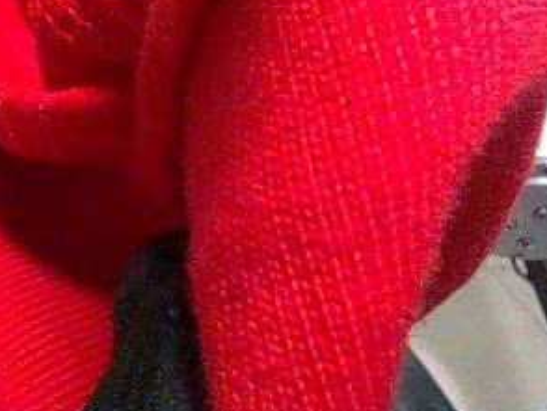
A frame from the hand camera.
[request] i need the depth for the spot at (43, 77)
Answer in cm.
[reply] 9.6 cm
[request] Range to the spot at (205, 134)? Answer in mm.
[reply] 62 mm
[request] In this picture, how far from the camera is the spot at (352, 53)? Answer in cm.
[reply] 5.5 cm
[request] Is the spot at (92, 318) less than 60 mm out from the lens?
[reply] No
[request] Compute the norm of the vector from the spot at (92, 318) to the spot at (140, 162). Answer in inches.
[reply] 1.1 in
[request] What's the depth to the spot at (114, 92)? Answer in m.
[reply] 0.084 m
